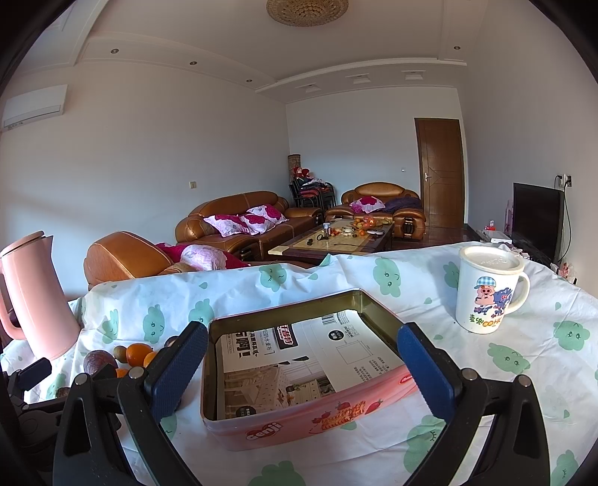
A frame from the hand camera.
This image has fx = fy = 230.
The camera is separated from the white cartoon mug at (490, 290) by 20 cm.
The camera is separated from the tin at (299, 374) by 22 cm.
The camera is separated from the spot at pixel (321, 273) by 33 cm.
The camera is separated from the spot at pixel (198, 285) by 33 cm.
The camera is separated from the spot at pixel (231, 260) by 152 cm.
The camera is separated from the spot at pixel (148, 184) by 207 cm.
